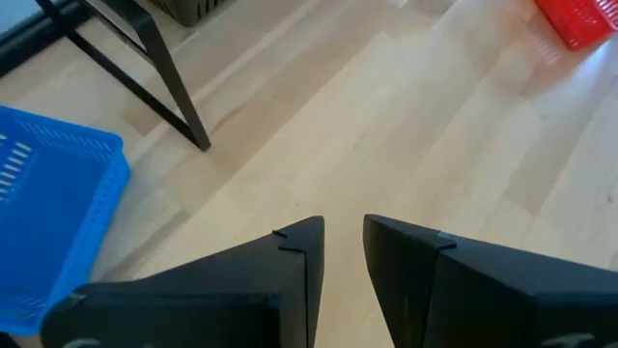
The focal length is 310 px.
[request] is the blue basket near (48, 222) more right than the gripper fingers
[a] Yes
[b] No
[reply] [b] No
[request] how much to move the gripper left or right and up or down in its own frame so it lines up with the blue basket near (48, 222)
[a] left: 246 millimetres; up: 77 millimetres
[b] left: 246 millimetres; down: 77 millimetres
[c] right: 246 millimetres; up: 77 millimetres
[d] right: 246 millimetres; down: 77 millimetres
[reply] [b] left: 246 millimetres; down: 77 millimetres
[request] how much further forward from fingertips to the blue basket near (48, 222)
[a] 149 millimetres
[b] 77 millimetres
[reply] [a] 149 millimetres
